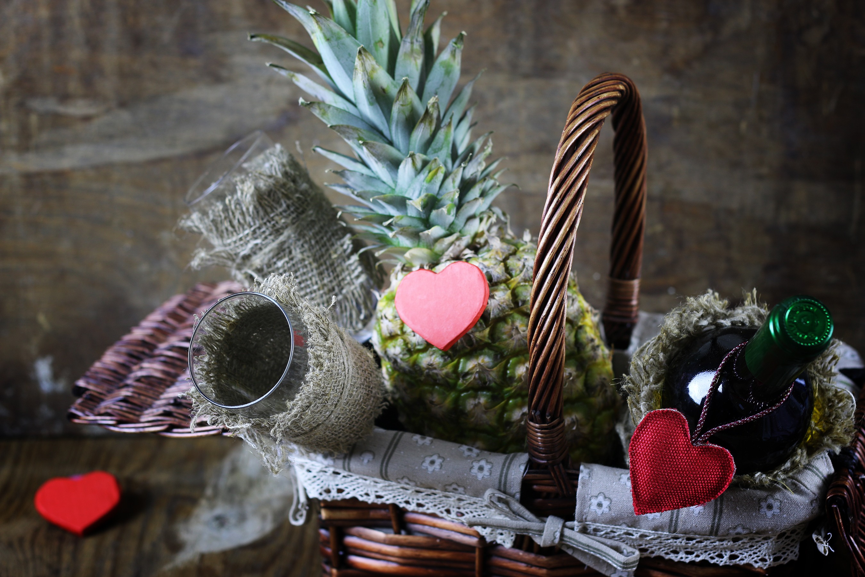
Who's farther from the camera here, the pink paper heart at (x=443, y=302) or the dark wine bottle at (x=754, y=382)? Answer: pink paper heart
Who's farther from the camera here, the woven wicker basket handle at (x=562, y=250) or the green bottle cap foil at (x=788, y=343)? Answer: woven wicker basket handle
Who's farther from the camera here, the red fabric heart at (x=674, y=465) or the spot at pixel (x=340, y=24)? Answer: spot at pixel (x=340, y=24)
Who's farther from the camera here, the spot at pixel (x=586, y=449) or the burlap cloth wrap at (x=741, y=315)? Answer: spot at pixel (x=586, y=449)
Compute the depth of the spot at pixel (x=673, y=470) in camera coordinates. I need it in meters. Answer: 0.323
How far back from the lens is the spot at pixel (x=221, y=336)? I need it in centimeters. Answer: 35.2
